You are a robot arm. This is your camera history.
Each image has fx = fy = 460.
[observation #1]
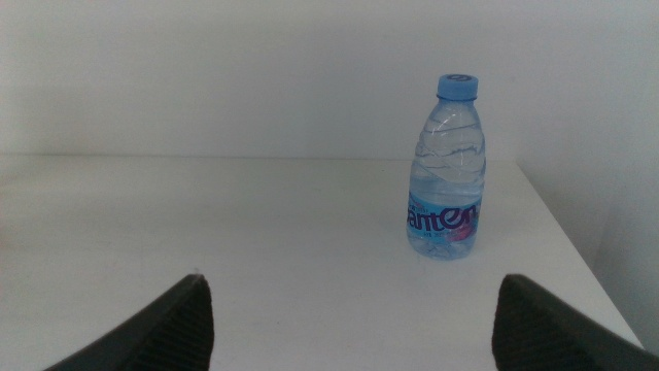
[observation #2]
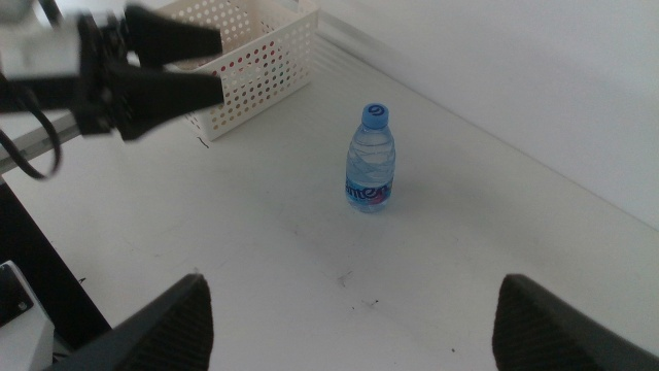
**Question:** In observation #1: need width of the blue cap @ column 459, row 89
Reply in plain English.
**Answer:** Close to 0.031 m.

